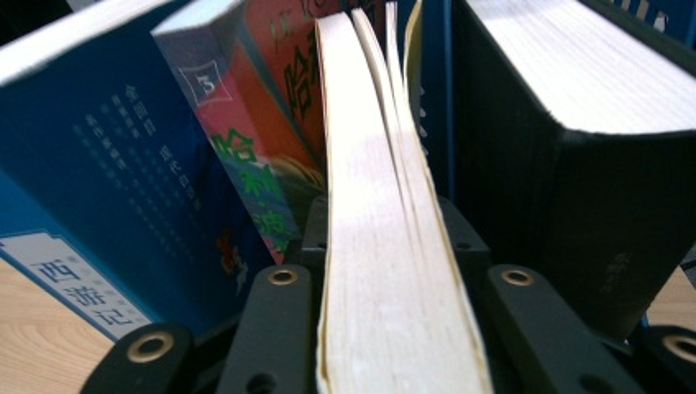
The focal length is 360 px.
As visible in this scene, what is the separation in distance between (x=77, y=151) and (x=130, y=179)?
2.0cm

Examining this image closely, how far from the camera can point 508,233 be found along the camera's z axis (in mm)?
99

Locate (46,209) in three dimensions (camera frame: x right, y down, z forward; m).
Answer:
(-0.077, 0.003, 0.091)

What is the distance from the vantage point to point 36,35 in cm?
12.1

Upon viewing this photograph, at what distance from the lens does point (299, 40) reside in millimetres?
117

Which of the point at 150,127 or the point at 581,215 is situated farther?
the point at 150,127

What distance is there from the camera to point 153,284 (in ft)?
0.411

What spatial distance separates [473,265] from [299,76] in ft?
0.263

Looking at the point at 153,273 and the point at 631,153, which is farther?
the point at 153,273

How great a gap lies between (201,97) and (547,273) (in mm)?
99

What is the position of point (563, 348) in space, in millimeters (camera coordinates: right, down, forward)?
(33, 23, 54)

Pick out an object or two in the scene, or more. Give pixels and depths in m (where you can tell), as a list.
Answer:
- thick black book (591, 164): 0.075 m
- page block (386, 271)

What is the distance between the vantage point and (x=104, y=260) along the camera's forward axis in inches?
4.21

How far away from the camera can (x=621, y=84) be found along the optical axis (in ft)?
0.281

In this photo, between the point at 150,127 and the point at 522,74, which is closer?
the point at 522,74

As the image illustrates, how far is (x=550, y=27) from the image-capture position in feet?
0.391

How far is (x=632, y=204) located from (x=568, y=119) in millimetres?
25

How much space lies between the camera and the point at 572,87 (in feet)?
0.289
